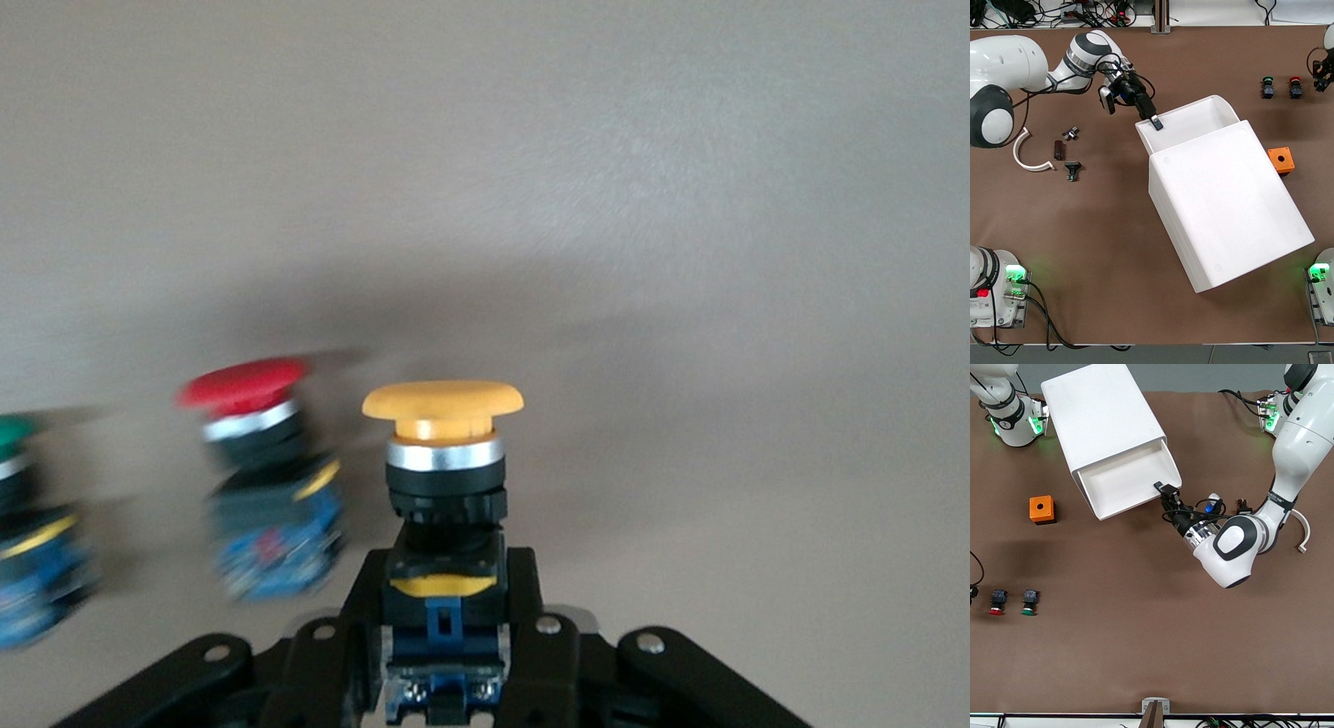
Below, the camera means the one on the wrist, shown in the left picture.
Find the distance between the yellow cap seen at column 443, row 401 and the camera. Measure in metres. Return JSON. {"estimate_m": 0.136}
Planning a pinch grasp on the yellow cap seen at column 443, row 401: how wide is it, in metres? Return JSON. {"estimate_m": 0.016}
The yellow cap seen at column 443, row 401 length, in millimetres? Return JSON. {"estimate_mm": 38}
